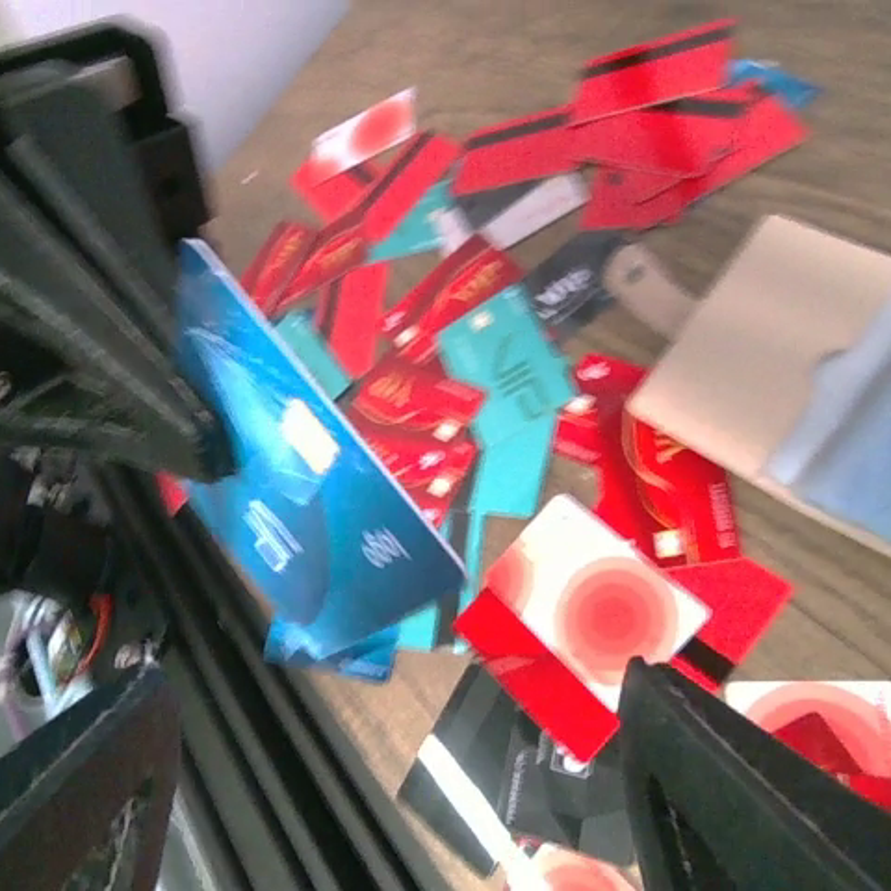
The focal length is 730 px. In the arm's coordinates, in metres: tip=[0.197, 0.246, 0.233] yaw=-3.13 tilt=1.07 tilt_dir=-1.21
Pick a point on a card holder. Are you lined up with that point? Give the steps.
Card holder: at (761, 351)
Spot straight below the gripper: (726, 805)
Error right in the image: about 0.054 m
Error up in the image: about 0.162 m
Image right, in the arm's axes = (cos(yaw), sin(yaw)) = (cos(-3.13), sin(-3.13)) = (-1.000, -0.012)
Image up, in the arm's axes = (-sin(yaw), cos(yaw)) = (0.012, -1.000)
Move = error right * image right + error up * image up = 0.054 * (-1.000, -0.012) + 0.162 * (0.012, -1.000) = (-0.052, -0.163) m
New position = tip + move = (0.197, 0.246) + (-0.052, -0.163) = (0.145, 0.083) m
Length of the move = sqrt((-0.052)^2 + (-0.163)^2) = 0.171 m
Lined up (within 0.02 m)? 0.171 >= 0.02, so no
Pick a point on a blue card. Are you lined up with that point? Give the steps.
Blue card: at (309, 474)
Spot straight below the gripper: (726, 805)
Error right in the image: about -0.005 m
Error up in the image: about 0.029 m
Image right, in the arm's axes = (cos(yaw), sin(yaw)) = (cos(-3.13), sin(-3.13)) = (-1.000, -0.012)
Image up, in the arm's axes = (-sin(yaw), cos(yaw)) = (0.012, -1.000)
Move = error right * image right + error up * image up = -0.005 * (-1.000, -0.012) + 0.029 * (0.012, -1.000) = (0.005, -0.029) m
New position = tip + move = (0.197, 0.246) + (0.005, -0.029) = (0.202, 0.217) m
Length of the move = sqrt(0.005^2 + (-0.029)^2) = 0.029 m
Lined up (within 0.02 m)? 0.029 >= 0.02, so no
